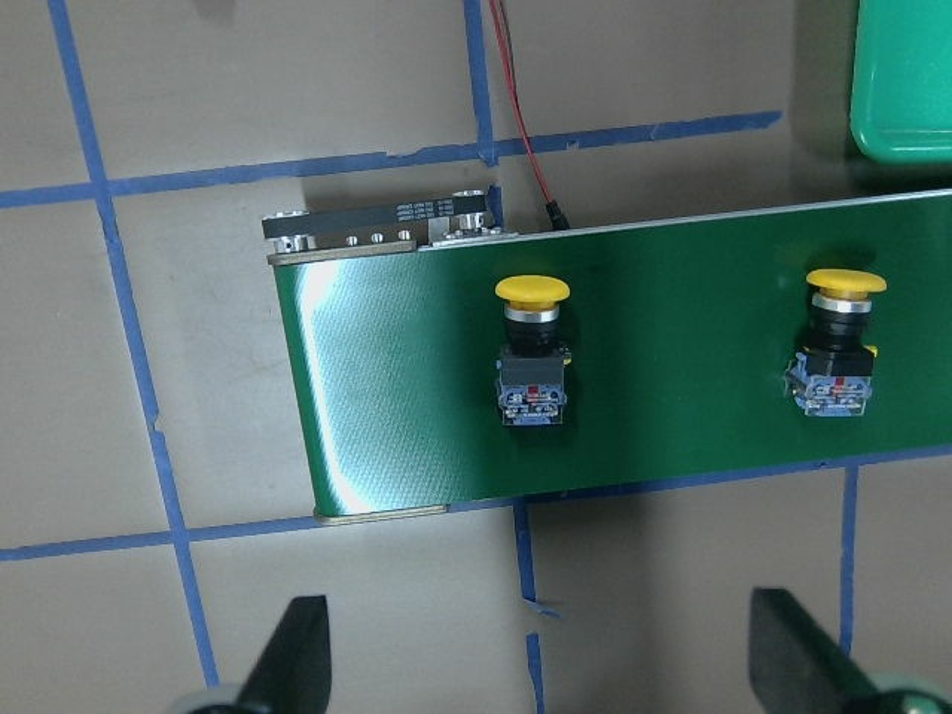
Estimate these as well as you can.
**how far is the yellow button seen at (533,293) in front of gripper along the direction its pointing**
Approx. 8.0 inches

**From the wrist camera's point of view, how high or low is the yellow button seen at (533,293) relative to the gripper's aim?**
Up: 2.7 inches

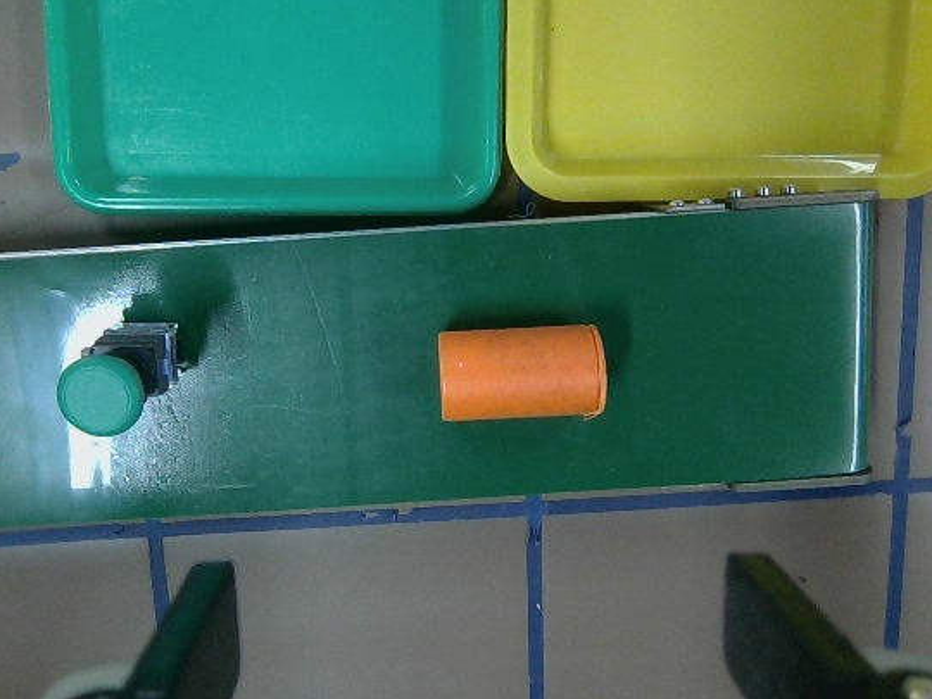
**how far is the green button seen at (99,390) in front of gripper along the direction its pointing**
Approx. 7.9 inches

